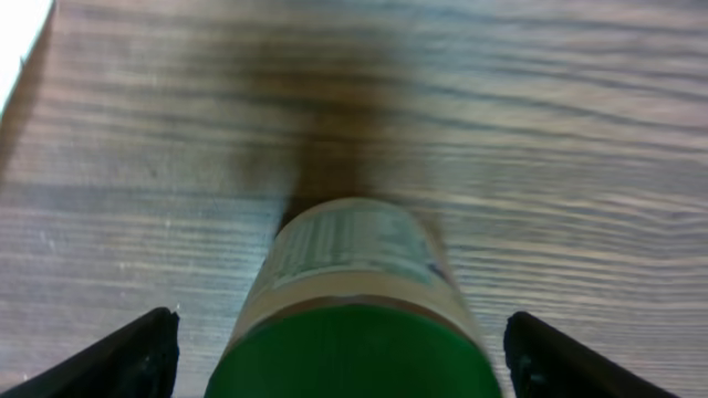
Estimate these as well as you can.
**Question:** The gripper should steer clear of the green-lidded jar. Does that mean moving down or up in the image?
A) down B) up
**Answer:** A

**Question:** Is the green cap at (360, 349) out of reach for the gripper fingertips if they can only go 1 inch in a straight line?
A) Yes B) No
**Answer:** A

